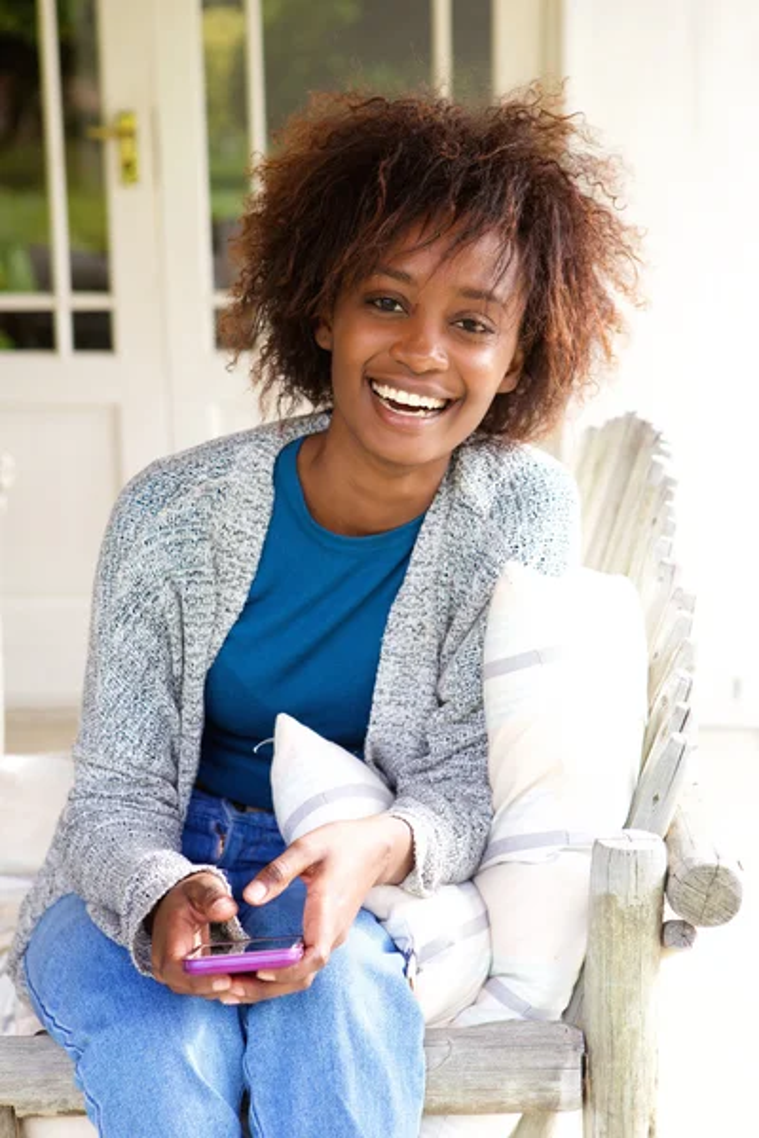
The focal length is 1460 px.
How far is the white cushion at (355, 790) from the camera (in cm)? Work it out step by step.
Endpoints: (275, 722), (481, 990)
Actual span ≈ 34.7 cm
Span in pixels = √((481 − 275)² + (990 − 722)²) = 338 px
Depth = focal length × actual span ÷ span in pixels = 1460 × 34.7 ÷ 338 = 149.9 cm
